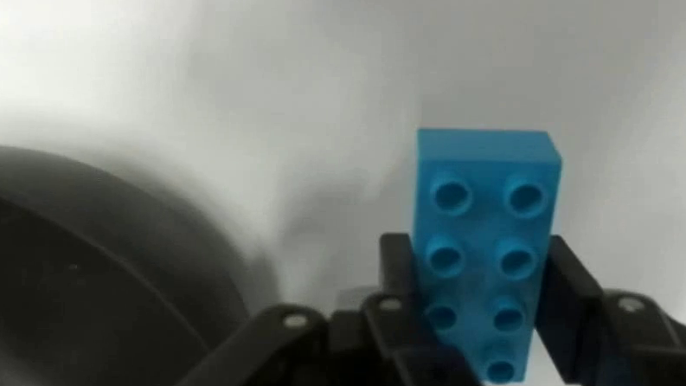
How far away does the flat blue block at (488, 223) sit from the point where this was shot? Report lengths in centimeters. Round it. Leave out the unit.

15

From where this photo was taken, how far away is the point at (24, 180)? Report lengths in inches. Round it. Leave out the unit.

6

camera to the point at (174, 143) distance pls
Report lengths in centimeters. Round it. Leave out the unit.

21

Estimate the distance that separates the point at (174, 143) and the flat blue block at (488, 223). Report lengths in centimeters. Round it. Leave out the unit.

11

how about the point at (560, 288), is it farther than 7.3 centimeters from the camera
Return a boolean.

True

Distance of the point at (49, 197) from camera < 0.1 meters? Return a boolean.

False

